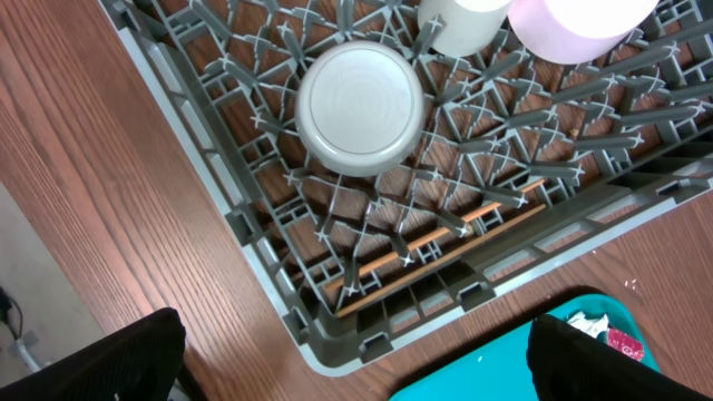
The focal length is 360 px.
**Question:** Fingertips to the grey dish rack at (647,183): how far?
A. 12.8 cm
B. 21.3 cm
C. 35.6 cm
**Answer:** C.

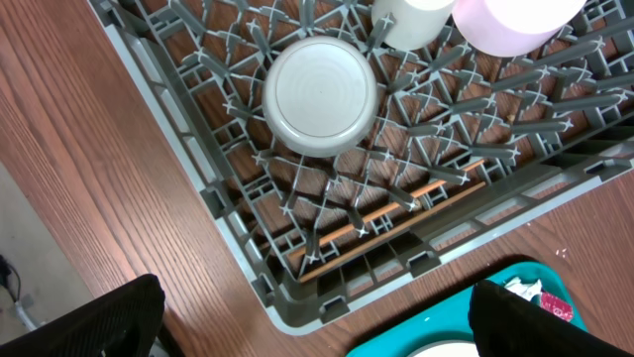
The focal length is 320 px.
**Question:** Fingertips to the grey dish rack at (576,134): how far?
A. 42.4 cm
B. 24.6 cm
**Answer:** A.

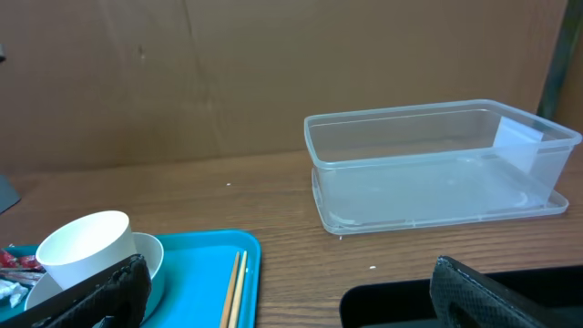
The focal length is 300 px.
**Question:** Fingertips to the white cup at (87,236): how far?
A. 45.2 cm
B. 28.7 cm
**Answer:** B.

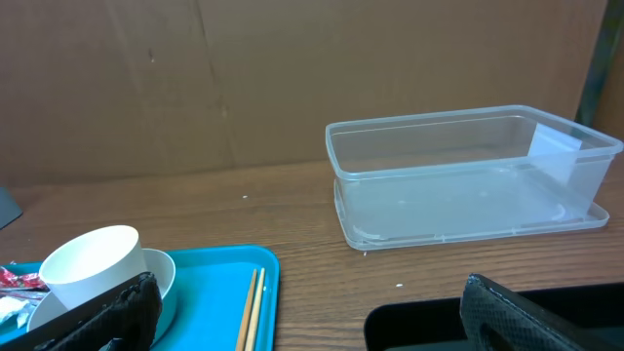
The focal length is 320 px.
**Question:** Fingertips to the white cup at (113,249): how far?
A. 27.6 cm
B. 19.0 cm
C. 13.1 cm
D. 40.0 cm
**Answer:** A.

